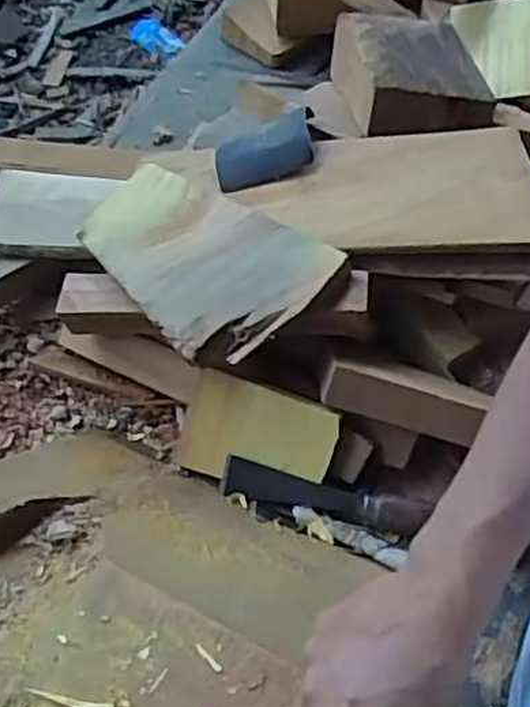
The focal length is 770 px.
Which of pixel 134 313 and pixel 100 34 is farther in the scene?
pixel 100 34

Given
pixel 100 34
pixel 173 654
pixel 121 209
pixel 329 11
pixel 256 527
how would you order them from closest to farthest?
pixel 173 654 → pixel 256 527 → pixel 121 209 → pixel 329 11 → pixel 100 34

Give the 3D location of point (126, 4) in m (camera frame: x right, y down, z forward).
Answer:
(-0.366, -0.919, 2.002)

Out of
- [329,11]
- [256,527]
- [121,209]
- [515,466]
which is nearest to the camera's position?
[515,466]

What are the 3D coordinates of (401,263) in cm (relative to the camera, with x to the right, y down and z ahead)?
(12.3, -8.2, 69.5)

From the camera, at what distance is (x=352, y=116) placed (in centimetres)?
82.4

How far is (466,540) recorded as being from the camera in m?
0.383

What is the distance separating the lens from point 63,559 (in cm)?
54.8

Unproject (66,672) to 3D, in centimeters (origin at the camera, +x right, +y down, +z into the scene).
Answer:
(-12.5, 20.0, 48.2)

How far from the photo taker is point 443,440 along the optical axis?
0.679 metres

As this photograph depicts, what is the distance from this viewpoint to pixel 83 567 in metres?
0.529

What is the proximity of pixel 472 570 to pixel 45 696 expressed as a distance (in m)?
0.275

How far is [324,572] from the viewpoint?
2.021 ft

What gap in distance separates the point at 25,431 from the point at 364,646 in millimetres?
471

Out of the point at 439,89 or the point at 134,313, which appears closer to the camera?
the point at 134,313

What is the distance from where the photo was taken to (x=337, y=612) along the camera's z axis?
432mm

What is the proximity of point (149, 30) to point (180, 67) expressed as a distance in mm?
1033

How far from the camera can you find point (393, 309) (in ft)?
2.479

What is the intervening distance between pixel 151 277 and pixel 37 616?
305 mm

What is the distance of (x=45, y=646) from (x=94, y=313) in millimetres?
316

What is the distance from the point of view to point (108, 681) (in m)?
0.477

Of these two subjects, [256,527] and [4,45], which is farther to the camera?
[4,45]

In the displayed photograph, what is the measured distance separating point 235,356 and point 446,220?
22.8 centimetres
